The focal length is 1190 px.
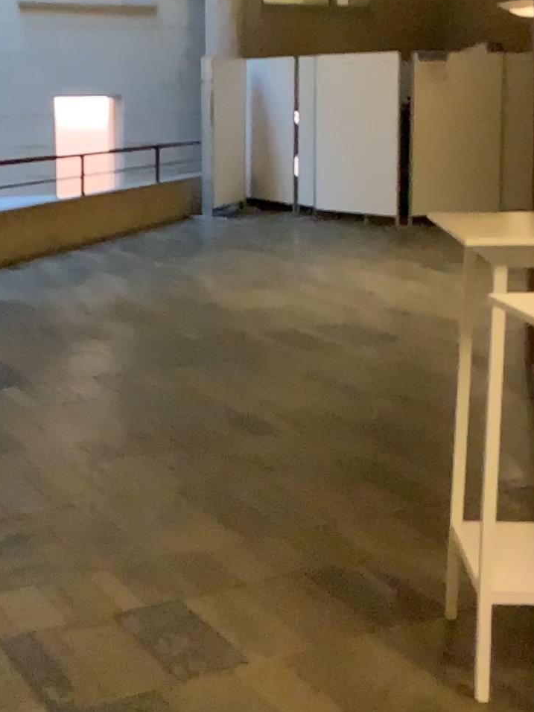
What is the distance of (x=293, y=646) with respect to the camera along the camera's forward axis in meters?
3.34

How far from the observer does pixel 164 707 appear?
3.02 metres

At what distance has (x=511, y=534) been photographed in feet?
9.27

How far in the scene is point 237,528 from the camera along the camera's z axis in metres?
4.16

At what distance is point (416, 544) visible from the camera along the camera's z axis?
4.05 m

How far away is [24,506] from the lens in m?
4.33
